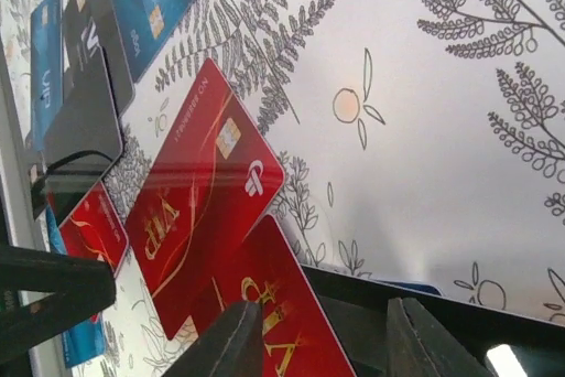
Operator: If a push sent the red card at column 214, row 182 sliding away from the black VIP credit card at column 90, row 30, which direction would it head from the camera's viewpoint, left or right?
Robot: Right
Operator: If only the gripper can be moved, which way, left or right, should it go in the camera image to line up with the black VIP credit card at column 90, row 30?
Robot: Left
Operator: Switching sharp focus from the red card at column 214, row 182 to the black VIP credit card at column 90, row 30, should the focus distance move nearer or farther?
Robot: Farther
Operator: Compared with the black VIP credit card at column 90, row 30, does the red card at column 214, row 182 need the focus ring turned more toward infinity?
Robot: No
